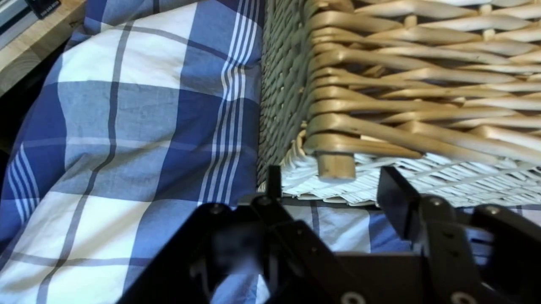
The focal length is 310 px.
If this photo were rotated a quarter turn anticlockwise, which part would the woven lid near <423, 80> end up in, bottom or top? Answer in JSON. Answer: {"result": "top"}
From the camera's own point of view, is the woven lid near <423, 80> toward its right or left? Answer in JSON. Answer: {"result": "right"}
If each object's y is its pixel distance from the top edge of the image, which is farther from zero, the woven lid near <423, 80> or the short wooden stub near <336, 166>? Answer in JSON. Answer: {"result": "the short wooden stub"}
